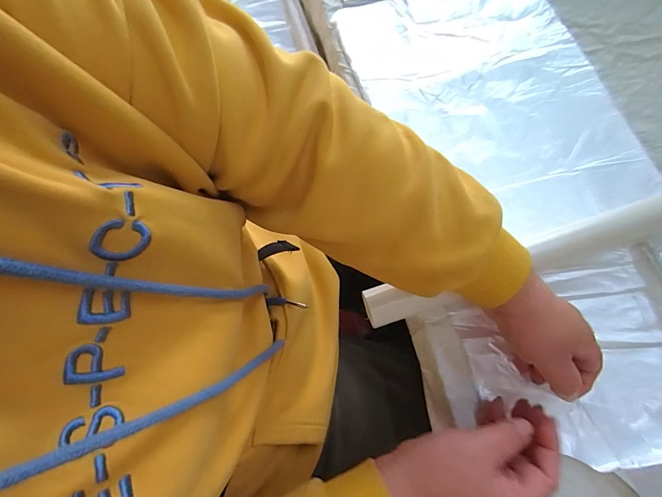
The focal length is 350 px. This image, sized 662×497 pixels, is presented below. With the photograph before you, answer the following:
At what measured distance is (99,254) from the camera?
15.9 centimetres

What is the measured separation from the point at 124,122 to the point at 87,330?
96 mm

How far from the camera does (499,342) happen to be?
1.146 feet

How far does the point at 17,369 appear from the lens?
148mm

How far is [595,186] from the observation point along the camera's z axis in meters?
0.394

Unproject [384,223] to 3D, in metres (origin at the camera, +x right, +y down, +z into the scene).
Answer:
(0.039, -0.018, 0.245)

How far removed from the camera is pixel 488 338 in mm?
351

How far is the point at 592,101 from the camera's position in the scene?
432 millimetres

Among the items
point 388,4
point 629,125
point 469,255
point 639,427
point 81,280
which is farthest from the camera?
point 388,4

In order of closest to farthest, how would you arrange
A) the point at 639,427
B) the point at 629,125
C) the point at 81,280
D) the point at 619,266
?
the point at 81,280
the point at 639,427
the point at 619,266
the point at 629,125

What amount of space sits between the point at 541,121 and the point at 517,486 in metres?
0.404

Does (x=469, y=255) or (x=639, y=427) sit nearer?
(x=469, y=255)

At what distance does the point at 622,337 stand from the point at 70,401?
0.452m

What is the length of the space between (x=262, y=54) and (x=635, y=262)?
1.385 feet

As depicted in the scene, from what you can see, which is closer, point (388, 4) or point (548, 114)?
point (548, 114)

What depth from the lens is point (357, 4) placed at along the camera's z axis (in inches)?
20.46

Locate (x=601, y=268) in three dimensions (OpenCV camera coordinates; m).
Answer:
(0.291, 0.021, 0.361)

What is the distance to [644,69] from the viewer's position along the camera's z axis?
0.454m

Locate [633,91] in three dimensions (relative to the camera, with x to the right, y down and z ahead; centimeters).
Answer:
(40.2, -20.9, 44.4)

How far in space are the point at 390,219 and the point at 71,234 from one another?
0.580 feet

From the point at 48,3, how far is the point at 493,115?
44.6cm

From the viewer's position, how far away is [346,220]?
248 mm

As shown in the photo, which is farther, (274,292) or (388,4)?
(388,4)
